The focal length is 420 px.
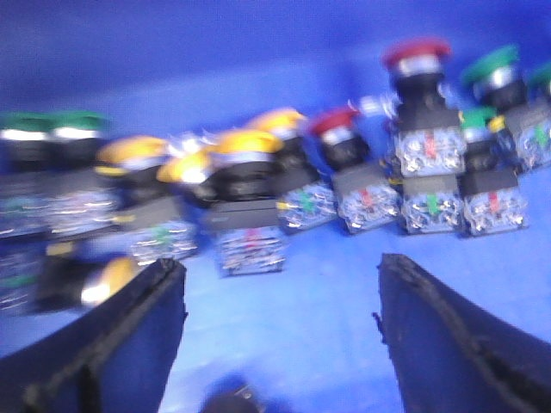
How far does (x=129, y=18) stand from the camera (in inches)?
9.07

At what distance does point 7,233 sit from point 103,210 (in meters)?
0.051

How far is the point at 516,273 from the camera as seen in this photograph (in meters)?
0.265

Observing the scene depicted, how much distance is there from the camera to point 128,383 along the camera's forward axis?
83mm

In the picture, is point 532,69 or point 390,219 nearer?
point 390,219

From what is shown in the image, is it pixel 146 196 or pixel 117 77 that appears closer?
pixel 146 196

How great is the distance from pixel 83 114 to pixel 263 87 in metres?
0.116

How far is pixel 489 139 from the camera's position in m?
0.255

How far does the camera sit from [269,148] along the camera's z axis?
0.239m

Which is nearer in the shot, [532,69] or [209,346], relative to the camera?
[209,346]

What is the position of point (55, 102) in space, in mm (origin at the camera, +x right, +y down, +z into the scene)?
(-142, -55, 275)

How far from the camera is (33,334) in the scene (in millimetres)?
246

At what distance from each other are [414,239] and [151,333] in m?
0.214

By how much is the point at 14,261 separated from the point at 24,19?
127 millimetres

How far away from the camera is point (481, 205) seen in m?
0.250

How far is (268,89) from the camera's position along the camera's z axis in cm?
29.2

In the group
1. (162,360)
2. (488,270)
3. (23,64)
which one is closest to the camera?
(162,360)

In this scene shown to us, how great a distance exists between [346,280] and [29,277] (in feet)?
0.595

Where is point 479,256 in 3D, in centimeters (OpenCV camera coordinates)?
(12.8, 4.4, 26.8)

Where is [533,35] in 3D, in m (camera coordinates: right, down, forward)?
(0.179, -0.106, 0.297)

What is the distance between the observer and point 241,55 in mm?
283

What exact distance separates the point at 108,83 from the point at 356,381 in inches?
9.57

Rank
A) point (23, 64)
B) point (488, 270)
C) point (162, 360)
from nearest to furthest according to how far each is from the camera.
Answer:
point (162, 360) → point (23, 64) → point (488, 270)
